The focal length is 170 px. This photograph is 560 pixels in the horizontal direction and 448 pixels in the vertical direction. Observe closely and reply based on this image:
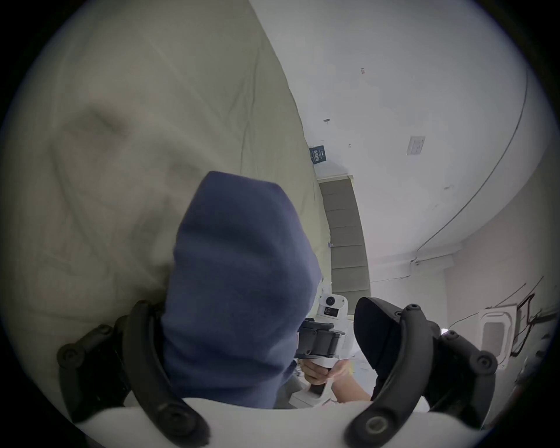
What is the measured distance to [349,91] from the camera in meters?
0.742

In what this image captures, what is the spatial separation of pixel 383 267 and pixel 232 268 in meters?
5.118

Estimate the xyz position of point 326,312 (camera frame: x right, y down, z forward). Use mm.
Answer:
(73, 140, 233)

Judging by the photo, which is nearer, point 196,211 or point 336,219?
point 196,211

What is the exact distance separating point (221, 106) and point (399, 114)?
1.319 meters

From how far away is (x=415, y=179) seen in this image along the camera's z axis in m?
1.386

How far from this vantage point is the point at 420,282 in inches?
136.31

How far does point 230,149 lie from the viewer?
13.6cm

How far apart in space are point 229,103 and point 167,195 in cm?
12.3

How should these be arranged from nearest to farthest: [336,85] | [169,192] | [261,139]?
[169,192], [261,139], [336,85]

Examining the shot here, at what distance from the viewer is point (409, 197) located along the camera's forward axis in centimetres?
167.2

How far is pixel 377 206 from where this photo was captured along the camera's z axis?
1914 millimetres

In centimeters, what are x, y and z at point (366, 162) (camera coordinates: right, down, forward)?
(76.6, -55.8, 128.3)

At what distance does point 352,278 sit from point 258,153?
1.065 m

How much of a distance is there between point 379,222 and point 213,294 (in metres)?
2.774

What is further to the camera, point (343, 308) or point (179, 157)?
point (343, 308)

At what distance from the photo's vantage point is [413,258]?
352.5cm

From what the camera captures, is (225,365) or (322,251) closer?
(225,365)

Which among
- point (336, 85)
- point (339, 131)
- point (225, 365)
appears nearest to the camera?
point (225, 365)

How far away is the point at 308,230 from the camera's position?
527 mm

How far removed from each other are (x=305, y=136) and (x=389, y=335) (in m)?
1.266

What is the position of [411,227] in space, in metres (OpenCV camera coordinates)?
(2.421, 0.041, 2.455)

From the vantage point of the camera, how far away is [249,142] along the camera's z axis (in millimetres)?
176
